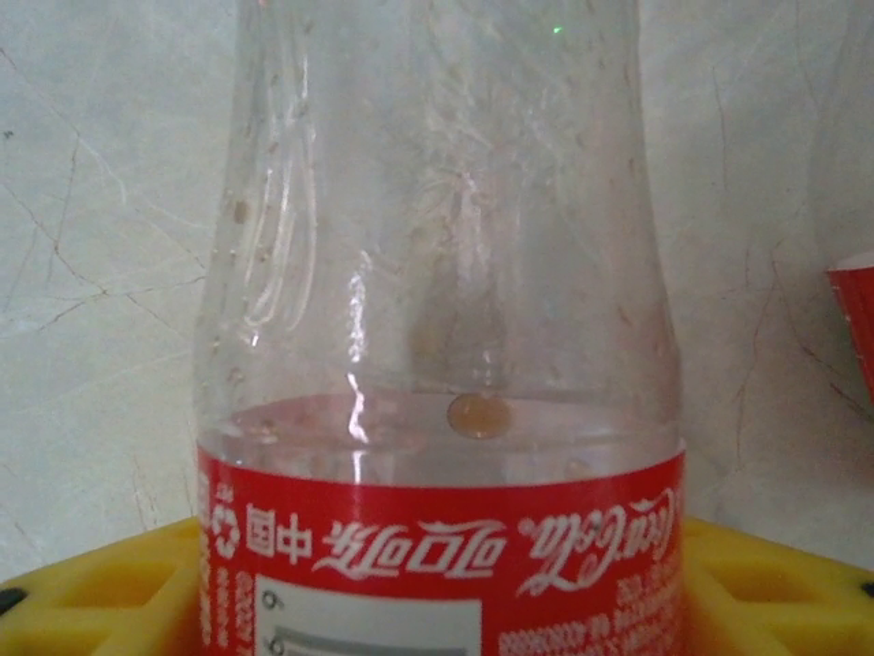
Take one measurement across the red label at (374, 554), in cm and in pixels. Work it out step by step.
Actual size ≈ 5.4 cm
Endpoints: (200, 554), (678, 556)
Apparent size = √((678 − 200)² + (556 − 554)²) = 478 px
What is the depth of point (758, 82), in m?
0.100
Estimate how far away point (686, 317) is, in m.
0.101
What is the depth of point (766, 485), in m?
0.100
